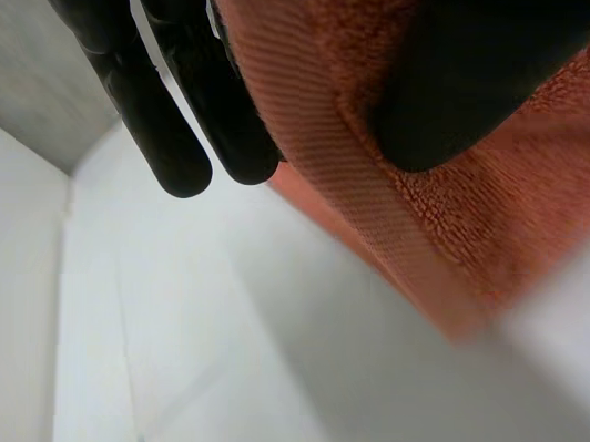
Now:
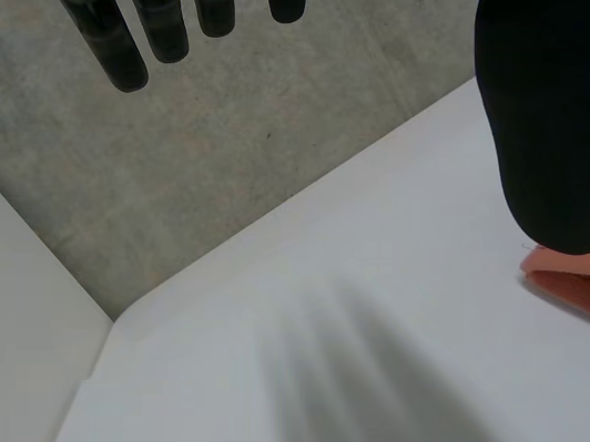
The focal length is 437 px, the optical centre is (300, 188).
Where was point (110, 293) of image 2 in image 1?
[59, 151]
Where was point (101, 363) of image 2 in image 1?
[76, 206]
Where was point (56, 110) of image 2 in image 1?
out of view
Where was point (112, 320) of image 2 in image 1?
[68, 175]
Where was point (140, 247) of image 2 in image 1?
[78, 102]
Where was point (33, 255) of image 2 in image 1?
out of view
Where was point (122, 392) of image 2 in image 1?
[110, 214]
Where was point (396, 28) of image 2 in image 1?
out of view
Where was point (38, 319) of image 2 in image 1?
[1, 175]
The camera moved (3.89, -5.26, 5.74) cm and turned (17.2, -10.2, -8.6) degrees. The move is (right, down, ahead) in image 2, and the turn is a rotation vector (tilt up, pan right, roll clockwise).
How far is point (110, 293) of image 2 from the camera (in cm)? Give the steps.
Same point in image 1: (59, 151)
Lens distortion: small
With the camera's turn undone = (59, 151) rotated by (-17.2, 10.2, 8.6) degrees = (149, 253)
Parallax in y = 253 - 293 = -40 px
Pixels from centre = 253 - 188 = 65 px
Depth = (focal length * move down - pixels from centre * move ahead) / parallax = (437 * (-5.26) - 65 * 5.74) / (-40) = (-2298.62 - 373.1) / (-40) = -2671.72 / (-40) = 66.8 cm
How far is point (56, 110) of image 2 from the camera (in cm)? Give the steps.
Same point in image 1: out of view, so can't triangulate
Depth by eye ≈ 59.8 cm
